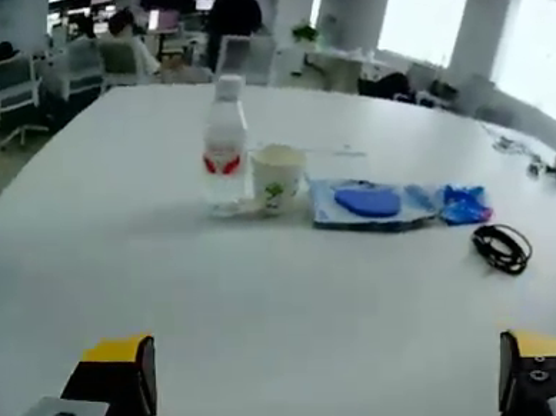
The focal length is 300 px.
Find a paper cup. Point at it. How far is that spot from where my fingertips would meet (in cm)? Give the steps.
Where the fingertips would meet: at (313, 326), depth ~ 12.4 cm
Paper cup: at (278, 165), depth ~ 35.9 cm
Ahead = object depth - fingertip depth = 35.9 - 12.4 = 23.5 cm
Right of the fingertips ~ -4.7 cm
Down from the fingertips ~ -10.3 cm
Total distance = sqrt(ahead**2 + right**2 + down**2) = sqrt(23.5**2 + (-4.7)**2 + (-10.3)**2) = 26.1 cm
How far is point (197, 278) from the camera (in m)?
0.29
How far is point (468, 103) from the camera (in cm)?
202.2
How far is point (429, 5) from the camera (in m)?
3.01
